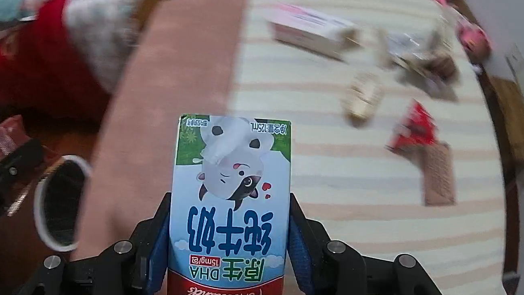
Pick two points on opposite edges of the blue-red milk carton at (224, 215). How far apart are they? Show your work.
Physical span ≈ 4.7 cm
Edges: (170, 213), (288, 219)
Span in pixels = √((288 − 170)² + (219 − 213)²) = 118 px
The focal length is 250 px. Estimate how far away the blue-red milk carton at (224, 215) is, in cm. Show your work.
Distance from the camera = focal length × physical span / span in pixels = 250 × 4.7 / 118 = 10.0 cm
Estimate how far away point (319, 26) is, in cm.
28.1
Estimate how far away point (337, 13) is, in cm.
33.1
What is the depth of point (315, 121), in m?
0.267
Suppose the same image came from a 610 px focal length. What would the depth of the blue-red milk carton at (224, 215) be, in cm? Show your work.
Distance from the camera = focal length × physical span / span in pixels = 610 × 4.7 / 118 = 24.3 cm
